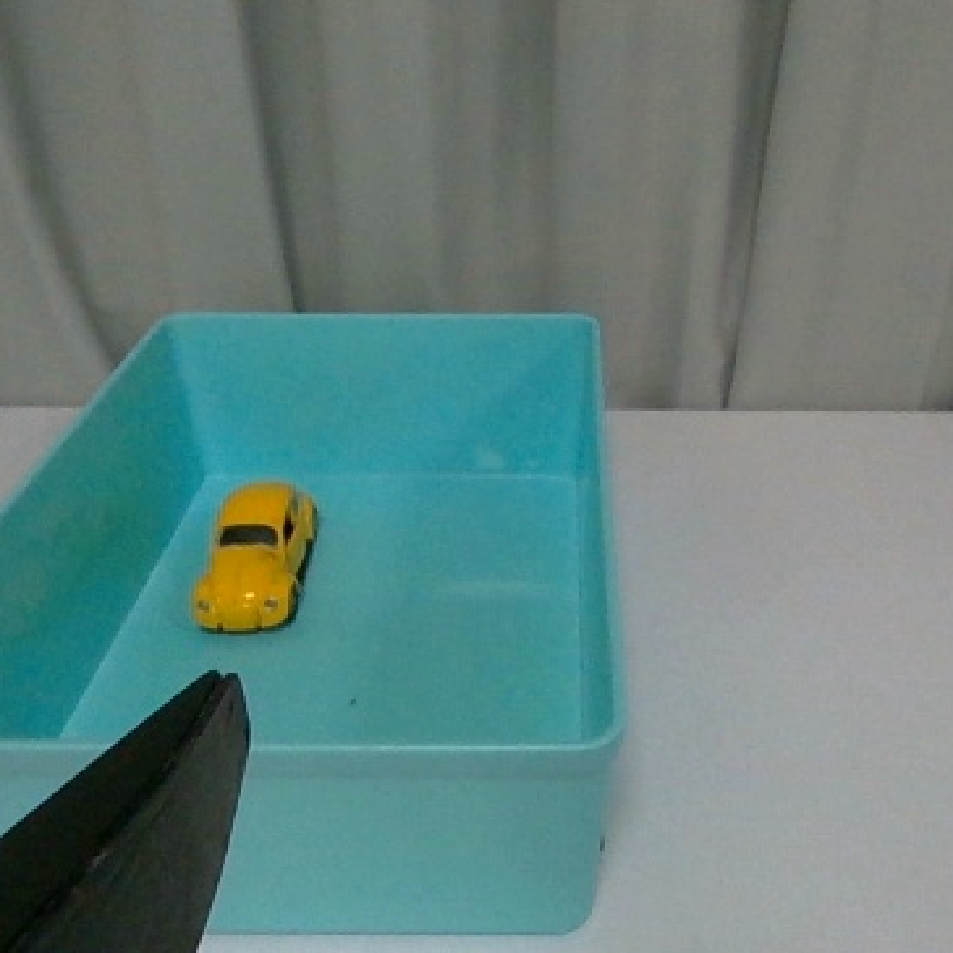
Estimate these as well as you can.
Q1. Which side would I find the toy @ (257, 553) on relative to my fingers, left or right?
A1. left

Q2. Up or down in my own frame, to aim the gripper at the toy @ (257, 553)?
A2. down

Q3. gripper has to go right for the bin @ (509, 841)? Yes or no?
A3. no

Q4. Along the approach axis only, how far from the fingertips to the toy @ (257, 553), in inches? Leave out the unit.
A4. 12.7

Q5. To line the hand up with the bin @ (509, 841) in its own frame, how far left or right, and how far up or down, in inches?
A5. left: 0.9; down: 7.9

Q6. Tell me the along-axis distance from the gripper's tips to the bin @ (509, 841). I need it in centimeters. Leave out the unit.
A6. 14.8

